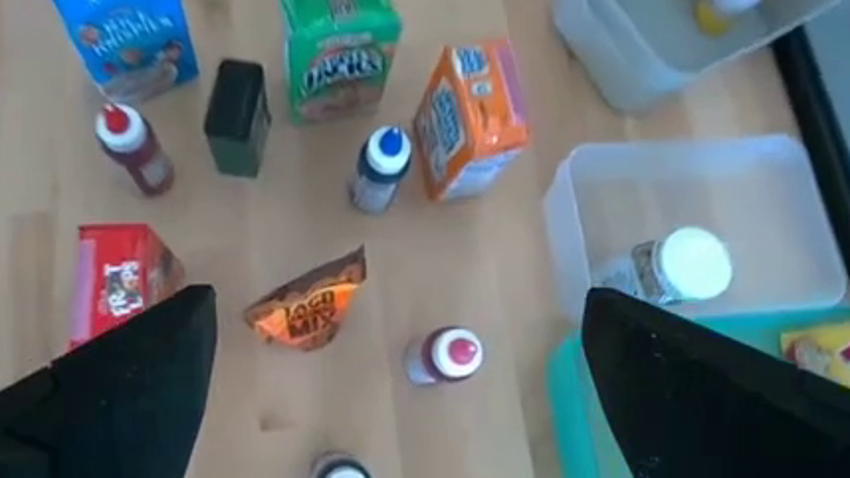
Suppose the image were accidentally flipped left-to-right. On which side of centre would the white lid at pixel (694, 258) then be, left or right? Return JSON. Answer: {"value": "left"}
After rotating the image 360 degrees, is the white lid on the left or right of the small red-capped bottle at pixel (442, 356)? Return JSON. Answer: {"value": "right"}
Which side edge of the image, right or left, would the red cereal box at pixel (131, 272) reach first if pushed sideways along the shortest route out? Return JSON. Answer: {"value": "left"}
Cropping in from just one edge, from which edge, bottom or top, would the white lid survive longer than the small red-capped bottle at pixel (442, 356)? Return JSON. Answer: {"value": "bottom"}
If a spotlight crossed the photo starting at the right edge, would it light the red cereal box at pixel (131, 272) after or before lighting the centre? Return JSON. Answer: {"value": "after"}
